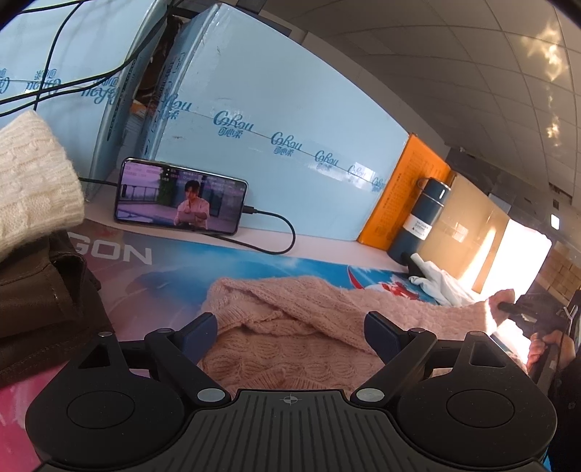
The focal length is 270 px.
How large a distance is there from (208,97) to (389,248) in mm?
532

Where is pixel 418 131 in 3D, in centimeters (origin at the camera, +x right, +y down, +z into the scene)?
(254.4, -237.2, 463.8)

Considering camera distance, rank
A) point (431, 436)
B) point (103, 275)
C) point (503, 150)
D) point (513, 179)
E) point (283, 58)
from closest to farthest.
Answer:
point (431, 436)
point (103, 275)
point (283, 58)
point (503, 150)
point (513, 179)

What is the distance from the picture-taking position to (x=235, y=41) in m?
0.235

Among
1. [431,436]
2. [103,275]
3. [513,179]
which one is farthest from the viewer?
[513,179]

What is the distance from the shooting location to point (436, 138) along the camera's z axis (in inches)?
190.80

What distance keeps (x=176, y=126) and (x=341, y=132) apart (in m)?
0.257

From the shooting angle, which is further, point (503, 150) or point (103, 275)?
point (503, 150)

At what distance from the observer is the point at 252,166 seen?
0.346m

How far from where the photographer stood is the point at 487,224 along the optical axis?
0.660 m

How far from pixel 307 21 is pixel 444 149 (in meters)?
4.024

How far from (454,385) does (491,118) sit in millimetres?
4355

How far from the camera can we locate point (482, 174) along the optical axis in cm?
461.1

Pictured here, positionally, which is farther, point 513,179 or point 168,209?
point 513,179

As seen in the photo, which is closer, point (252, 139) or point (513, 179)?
point (252, 139)

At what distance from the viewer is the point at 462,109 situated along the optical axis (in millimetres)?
3139

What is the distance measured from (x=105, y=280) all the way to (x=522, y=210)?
247.60 inches

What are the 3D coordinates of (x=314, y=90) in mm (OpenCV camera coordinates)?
(32, -222, 330)

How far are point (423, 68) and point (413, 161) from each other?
11.130 feet

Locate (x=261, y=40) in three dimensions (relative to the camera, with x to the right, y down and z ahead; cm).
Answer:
(-3.5, -24.7, 24.9)

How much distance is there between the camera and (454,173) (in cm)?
60.3

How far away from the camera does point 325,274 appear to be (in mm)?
372

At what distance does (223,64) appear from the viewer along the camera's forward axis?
0.805 ft
